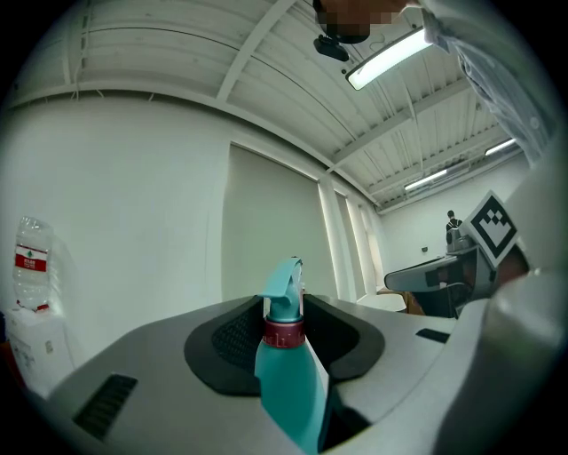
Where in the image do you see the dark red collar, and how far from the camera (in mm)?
(282, 333), 86 mm

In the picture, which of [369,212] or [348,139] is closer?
[348,139]

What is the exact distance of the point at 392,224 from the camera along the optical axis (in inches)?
143.07

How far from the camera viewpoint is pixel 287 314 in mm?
93

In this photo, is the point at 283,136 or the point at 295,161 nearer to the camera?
the point at 283,136

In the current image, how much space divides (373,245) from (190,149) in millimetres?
3586

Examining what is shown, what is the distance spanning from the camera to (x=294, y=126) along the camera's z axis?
154.8 centimetres

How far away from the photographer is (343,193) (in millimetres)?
2643

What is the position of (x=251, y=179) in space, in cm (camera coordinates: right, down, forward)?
(-35.1, -52.8, 136.4)

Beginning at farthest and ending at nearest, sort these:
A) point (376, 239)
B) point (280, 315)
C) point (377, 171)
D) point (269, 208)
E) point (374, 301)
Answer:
point (376, 239) → point (377, 171) → point (374, 301) → point (269, 208) → point (280, 315)

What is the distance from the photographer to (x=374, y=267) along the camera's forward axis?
2552 mm

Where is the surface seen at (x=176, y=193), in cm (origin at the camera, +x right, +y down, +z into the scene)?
(-71.7, -23.2, 73.2)

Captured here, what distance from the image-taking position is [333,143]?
1857 mm

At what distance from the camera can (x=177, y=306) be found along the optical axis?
1.830 ft

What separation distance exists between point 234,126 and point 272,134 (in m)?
0.549

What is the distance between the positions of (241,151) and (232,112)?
44.4 cm

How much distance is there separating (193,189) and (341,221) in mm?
1910

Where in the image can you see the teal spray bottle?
[290, 378]

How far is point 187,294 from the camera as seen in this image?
0.613 m
